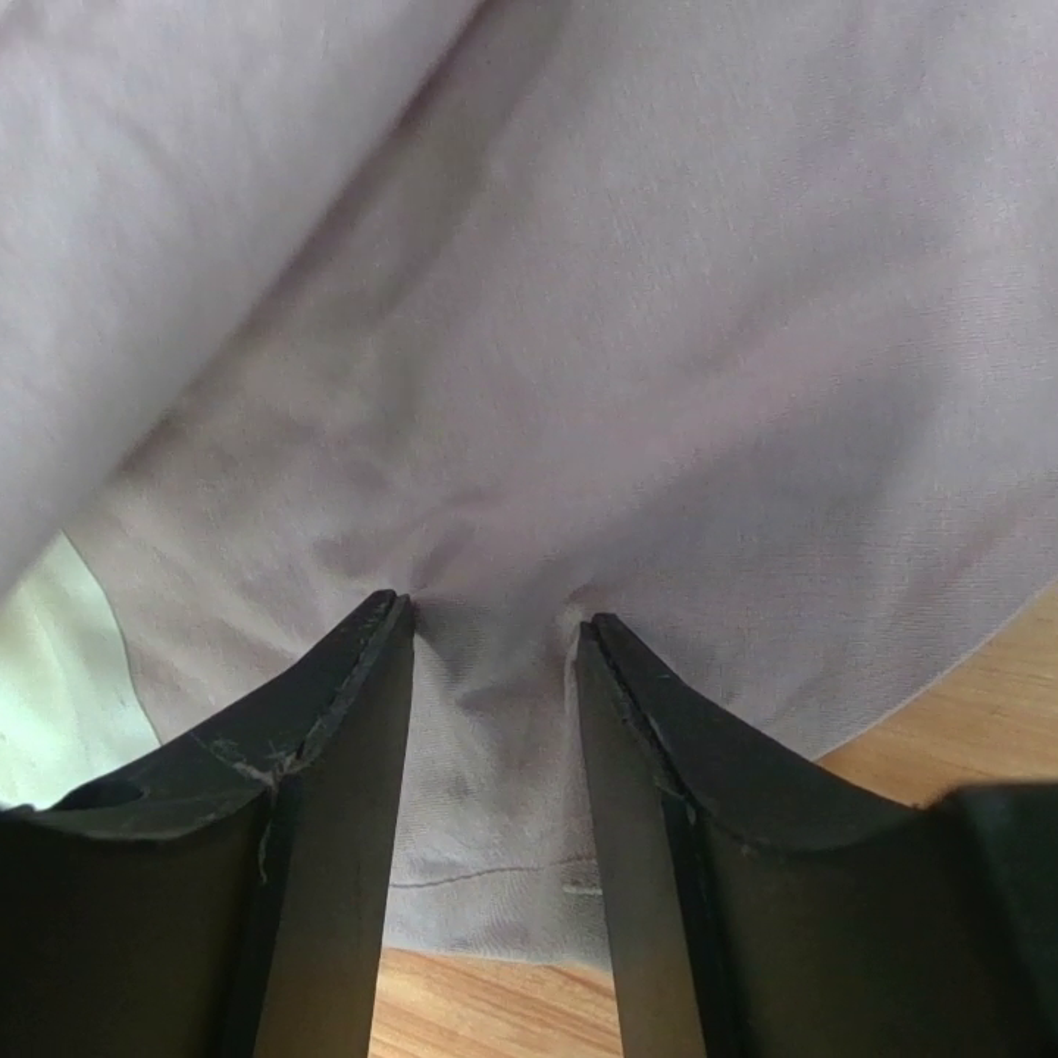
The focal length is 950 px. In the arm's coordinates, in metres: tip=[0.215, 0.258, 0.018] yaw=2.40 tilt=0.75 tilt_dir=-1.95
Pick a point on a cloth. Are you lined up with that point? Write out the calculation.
Cloth: at (700, 318)
Going straight down, the gripper lands at: (510, 624)
Error right in the image ≈ 0.029 m
Error up in the image ≈ 0.048 m
Image right, in the arm's axes = (cos(yaw), sin(yaw)) = (cos(2.40), sin(2.40)) = (-0.737, 0.675)
Image up, in the arm's axes = (-sin(yaw), cos(yaw)) = (-0.675, -0.737)
Move = error right × image right + error up × image up = 0.029 × (-0.737, 0.675) + 0.048 × (-0.675, -0.737) = (-0.054, -0.016) m
Target = tip + move = (0.215, 0.258) + (-0.054, -0.016) = (0.161, 0.242) m
Distance to move = √((-0.054)² + (-0.016)²) = 0.056 m
Lined up (within 0.02 m)? 0.056 ≥ 0.02, so no
